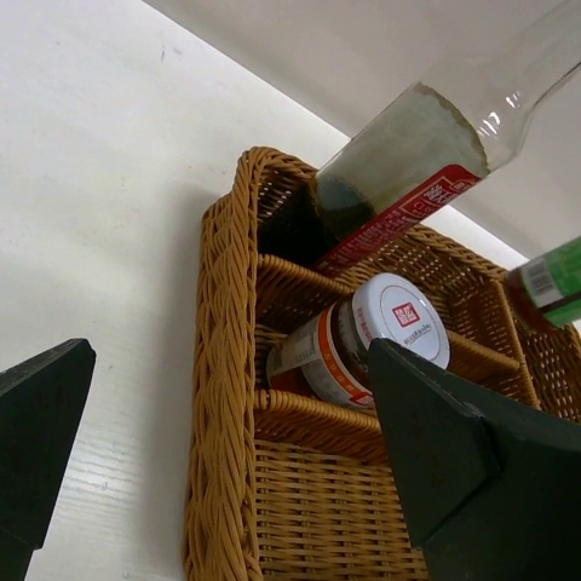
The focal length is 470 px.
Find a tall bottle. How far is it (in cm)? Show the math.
Location: (458, 126)
Opposite edges: (414, 85), (489, 173)
Size in pixels = √((489 - 414)² + (173 - 85)²) = 116 px
Real size ≈ 6.0 cm
Depth = focal length × real size / size in pixels = 470 × 6.0 / 116 = 24.3 cm
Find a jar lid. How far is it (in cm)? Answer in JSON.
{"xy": [392, 309], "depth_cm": 24.4}
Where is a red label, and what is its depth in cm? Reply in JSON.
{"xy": [452, 180], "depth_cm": 23.9}
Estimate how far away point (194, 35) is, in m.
0.471
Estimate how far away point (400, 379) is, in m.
0.120
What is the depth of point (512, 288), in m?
0.334
